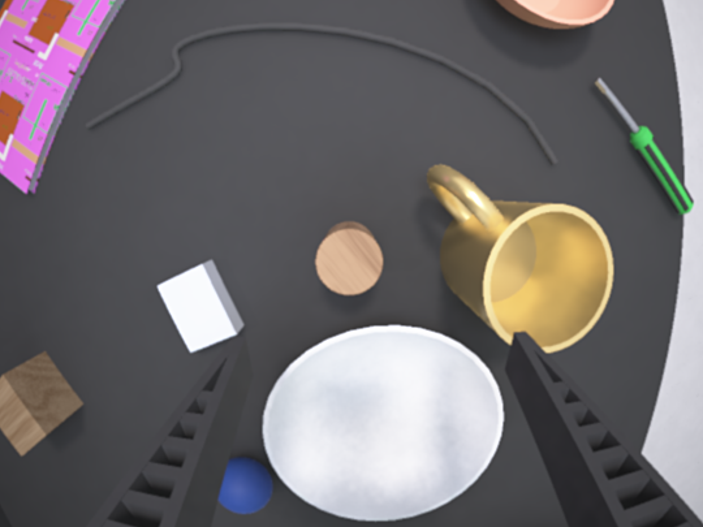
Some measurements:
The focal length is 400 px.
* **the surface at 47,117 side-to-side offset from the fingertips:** Left by 23.2 centimetres
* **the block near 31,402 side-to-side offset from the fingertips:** Left by 24.4 centimetres
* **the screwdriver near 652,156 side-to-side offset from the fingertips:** Right by 20.1 centimetres
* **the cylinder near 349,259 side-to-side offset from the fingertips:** Left by 1.1 centimetres
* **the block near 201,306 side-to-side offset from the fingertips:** Left by 10.1 centimetres
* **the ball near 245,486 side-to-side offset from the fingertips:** Left by 8.1 centimetres
